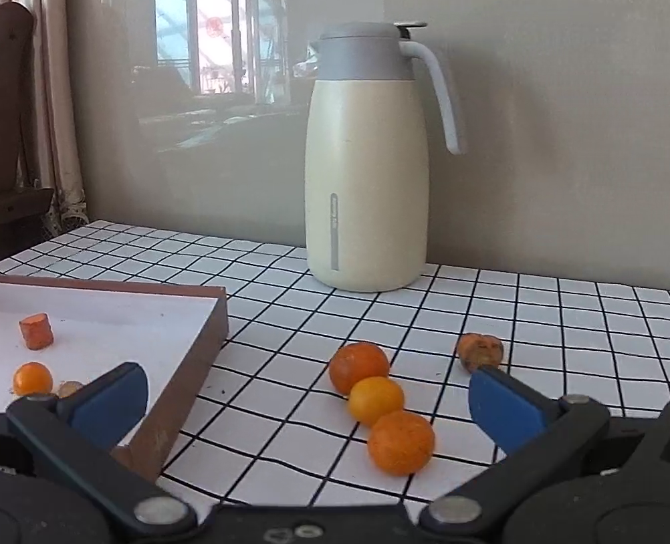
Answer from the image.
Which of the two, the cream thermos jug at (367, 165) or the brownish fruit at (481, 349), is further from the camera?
the cream thermos jug
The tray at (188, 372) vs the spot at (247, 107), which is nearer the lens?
the tray at (188, 372)
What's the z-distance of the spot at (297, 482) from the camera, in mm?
approx. 278 millimetres
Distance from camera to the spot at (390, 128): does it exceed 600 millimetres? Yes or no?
no
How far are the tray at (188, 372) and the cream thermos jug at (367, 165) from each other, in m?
approx. 0.257 metres
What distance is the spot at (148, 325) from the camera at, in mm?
approx. 438 millimetres
